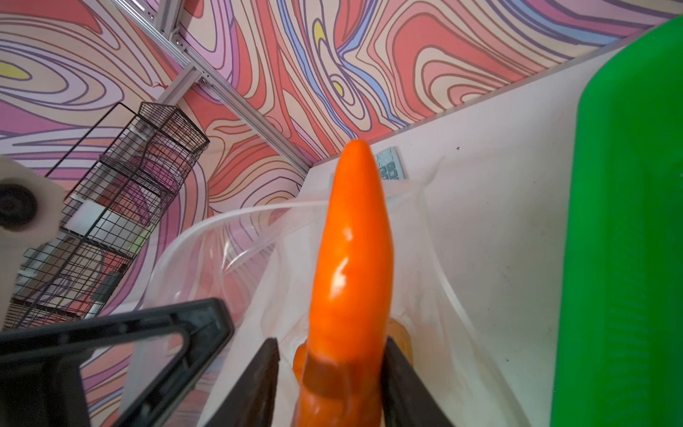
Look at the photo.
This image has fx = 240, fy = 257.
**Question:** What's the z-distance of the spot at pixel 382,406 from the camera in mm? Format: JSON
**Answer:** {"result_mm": 78}

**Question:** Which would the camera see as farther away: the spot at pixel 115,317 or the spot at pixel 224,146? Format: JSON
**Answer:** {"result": "spot at pixel 224,146"}

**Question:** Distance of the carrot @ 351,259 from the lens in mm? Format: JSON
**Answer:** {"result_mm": 66}

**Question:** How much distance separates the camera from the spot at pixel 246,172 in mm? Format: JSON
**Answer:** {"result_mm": 670}

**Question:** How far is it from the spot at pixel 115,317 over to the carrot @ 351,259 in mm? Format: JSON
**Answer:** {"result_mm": 84}

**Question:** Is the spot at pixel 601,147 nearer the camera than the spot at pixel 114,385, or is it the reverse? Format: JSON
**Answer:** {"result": "spot at pixel 601,147"}

